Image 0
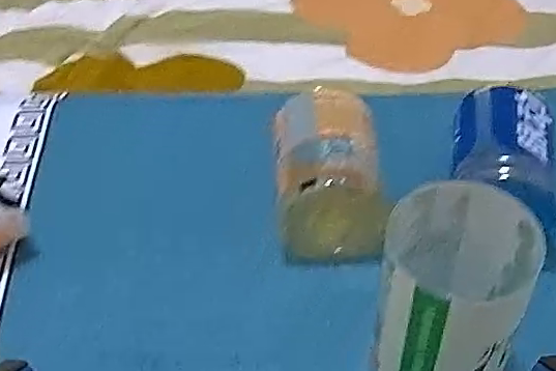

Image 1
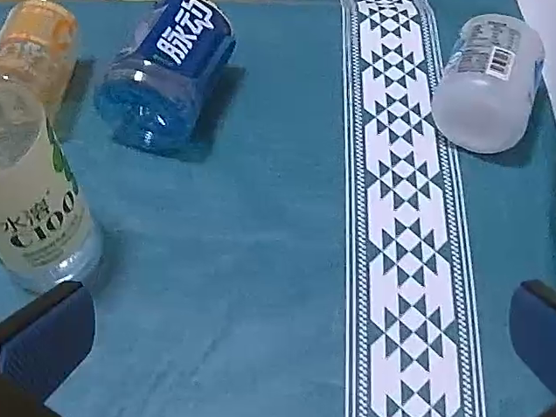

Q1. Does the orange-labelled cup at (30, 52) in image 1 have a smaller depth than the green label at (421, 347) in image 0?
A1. No.

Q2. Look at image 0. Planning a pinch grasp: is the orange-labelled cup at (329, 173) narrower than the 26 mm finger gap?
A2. No.

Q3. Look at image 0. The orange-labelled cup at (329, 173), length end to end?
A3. Approx. 97 mm.

